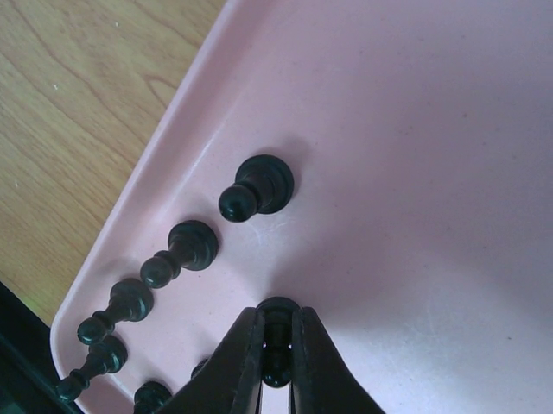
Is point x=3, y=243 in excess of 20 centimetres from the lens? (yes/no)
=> No.
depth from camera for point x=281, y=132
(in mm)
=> 86 millimetres.
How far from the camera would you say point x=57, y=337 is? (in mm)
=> 124 millimetres.
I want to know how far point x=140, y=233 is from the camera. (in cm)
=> 10.9 centimetres.
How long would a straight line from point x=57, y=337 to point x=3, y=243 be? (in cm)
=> 5.0 centimetres.
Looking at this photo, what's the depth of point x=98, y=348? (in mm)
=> 128 millimetres.
